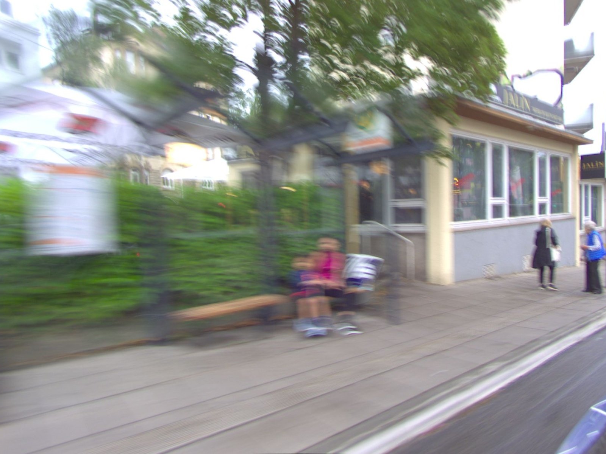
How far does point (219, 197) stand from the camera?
5.26 meters

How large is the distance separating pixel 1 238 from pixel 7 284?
1.45ft

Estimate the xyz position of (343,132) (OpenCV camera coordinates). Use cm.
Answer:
(42, -93, 386)

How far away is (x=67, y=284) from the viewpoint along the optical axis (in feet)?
12.9

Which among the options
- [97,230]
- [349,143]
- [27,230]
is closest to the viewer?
[27,230]

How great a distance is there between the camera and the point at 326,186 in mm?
6711

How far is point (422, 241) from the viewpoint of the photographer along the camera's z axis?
29.1ft

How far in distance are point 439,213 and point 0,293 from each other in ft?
25.8

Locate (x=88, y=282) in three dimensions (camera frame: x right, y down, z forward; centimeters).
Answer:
(-224, 56, 392)

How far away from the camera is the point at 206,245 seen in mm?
4726

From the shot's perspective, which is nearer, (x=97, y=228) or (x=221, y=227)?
(x=97, y=228)

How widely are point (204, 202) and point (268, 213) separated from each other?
905 millimetres

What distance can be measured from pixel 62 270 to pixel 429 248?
288 inches

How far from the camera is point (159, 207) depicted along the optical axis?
4.42m

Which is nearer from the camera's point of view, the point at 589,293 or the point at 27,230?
the point at 27,230

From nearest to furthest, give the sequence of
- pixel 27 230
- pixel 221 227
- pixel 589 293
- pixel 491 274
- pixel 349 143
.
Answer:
1. pixel 27 230
2. pixel 221 227
3. pixel 349 143
4. pixel 589 293
5. pixel 491 274

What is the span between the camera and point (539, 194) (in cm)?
1359

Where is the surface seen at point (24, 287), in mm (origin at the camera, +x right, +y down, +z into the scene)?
(-2750, 572, 3700)

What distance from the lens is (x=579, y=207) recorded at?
18067mm

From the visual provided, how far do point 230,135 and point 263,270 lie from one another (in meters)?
3.12

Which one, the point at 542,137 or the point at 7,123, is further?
the point at 542,137

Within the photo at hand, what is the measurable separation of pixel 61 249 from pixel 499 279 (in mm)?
9650

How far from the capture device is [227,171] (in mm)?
11269
